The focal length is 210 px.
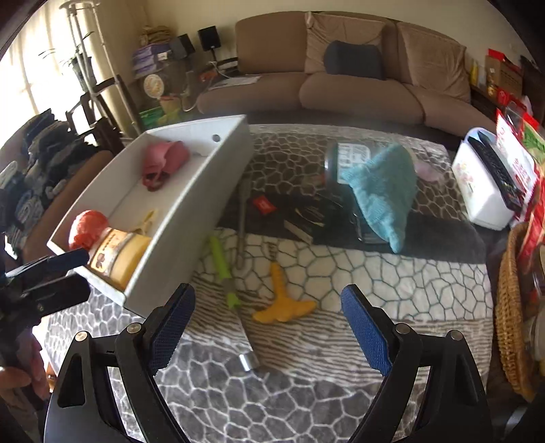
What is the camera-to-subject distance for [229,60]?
1.187m

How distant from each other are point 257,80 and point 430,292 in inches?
49.94

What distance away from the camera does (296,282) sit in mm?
265

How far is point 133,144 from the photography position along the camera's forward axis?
17.41 inches

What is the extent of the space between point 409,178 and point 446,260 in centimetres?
14.3

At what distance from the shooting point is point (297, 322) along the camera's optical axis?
0.757 feet

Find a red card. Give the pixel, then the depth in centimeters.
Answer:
(264, 204), 35.6 centimeters

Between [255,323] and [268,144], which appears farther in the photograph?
[268,144]

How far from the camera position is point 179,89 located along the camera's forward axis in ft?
4.584

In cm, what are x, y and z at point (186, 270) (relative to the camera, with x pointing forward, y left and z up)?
(27.4, 11.4, -6.2)

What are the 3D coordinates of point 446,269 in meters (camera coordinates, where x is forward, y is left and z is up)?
(0.227, -0.270, -0.065)

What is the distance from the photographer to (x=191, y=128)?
1.437 ft

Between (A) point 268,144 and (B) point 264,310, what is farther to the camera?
(A) point 268,144

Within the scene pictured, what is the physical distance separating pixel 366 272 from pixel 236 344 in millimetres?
191

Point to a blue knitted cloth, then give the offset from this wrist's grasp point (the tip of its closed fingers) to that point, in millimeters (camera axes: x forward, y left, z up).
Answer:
(385, 190), offset (95, -141, 79)

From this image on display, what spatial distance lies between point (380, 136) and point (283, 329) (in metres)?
0.520

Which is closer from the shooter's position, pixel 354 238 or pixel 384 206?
pixel 384 206

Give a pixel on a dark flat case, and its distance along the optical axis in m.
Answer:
(316, 214), 0.297 m

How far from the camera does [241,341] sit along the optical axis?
0.223 metres

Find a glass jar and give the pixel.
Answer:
(340,159)

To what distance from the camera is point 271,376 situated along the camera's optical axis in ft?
0.629
